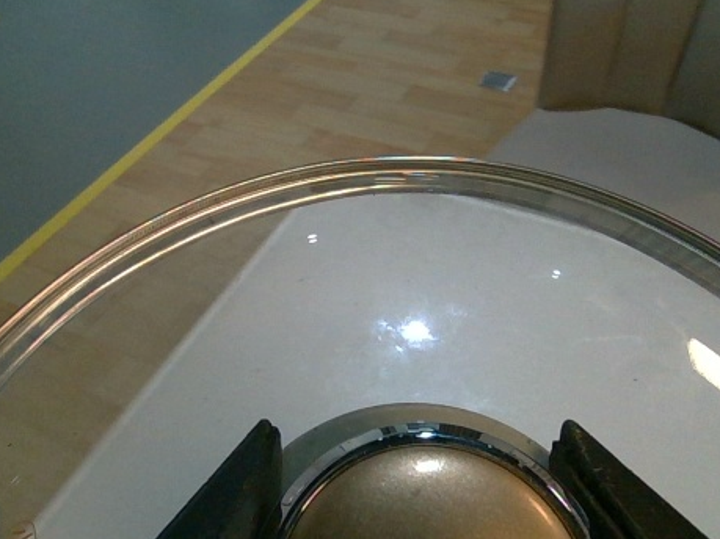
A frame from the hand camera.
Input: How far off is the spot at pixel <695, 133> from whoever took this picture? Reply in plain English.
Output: It's about 121.9 cm away.
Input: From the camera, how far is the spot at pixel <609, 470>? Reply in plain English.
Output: 8.2 cm or so.
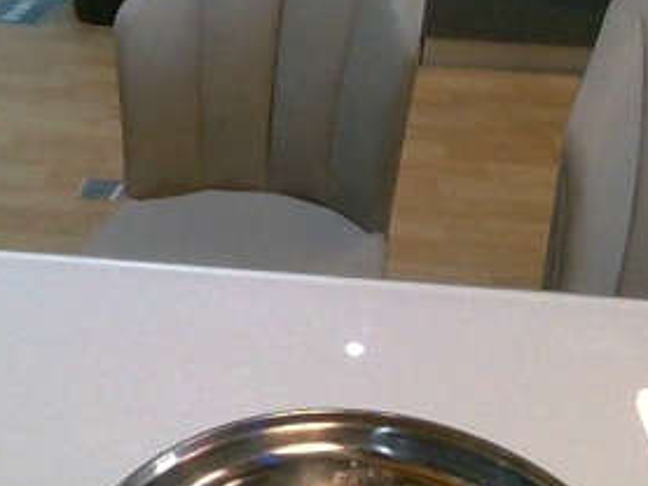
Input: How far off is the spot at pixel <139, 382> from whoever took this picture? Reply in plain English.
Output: It's about 69.4 cm away.
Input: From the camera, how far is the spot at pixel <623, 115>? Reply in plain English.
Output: 115.1 cm or so.
